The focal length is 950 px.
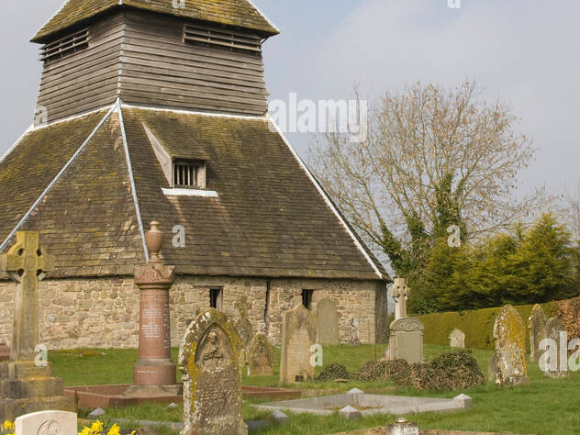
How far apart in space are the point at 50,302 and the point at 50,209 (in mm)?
2683

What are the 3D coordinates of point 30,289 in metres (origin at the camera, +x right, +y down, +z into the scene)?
(-3.31, 0.91, 12.37)

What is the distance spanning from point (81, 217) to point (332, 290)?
23.8 ft

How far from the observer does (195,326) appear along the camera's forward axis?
10174 millimetres

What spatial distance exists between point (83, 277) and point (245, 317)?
4727 mm

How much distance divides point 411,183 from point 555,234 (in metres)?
9.90

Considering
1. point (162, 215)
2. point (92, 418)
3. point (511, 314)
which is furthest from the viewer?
point (162, 215)

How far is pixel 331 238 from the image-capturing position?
2823 centimetres

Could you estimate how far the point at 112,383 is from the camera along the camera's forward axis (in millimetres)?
18132

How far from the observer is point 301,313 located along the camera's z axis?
59.6 feet

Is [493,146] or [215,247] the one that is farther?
[493,146]

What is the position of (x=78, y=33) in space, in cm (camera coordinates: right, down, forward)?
(-690, -600, 3102)

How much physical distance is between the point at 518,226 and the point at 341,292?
760 centimetres

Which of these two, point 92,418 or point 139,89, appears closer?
point 92,418

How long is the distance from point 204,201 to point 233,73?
6054 millimetres

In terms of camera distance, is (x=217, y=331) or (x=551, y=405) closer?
(x=217, y=331)

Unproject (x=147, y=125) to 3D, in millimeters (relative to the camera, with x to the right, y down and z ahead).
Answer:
(-4205, -2726, 28146)

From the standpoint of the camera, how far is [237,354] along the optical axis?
419 inches

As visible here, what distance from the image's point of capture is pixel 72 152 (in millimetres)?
27598

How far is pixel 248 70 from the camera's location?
1234 inches

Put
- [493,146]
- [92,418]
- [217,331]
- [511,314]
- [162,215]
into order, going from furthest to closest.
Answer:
[493,146] > [162,215] > [511,314] > [92,418] > [217,331]

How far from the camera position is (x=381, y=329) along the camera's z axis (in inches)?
1112

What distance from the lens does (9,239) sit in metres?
24.7
